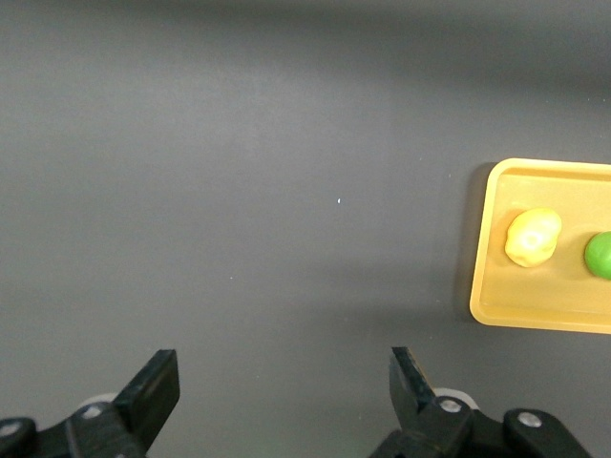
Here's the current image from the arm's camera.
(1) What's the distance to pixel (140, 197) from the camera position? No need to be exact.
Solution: 60 cm from the camera.
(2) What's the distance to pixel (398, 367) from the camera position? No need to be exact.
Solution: 13 cm from the camera.
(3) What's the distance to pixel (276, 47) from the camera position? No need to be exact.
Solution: 56 cm from the camera.
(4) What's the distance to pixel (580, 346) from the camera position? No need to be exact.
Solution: 63 cm from the camera.
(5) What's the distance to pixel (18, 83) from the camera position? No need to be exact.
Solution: 58 cm from the camera.
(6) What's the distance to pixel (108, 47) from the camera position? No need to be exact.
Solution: 56 cm from the camera.
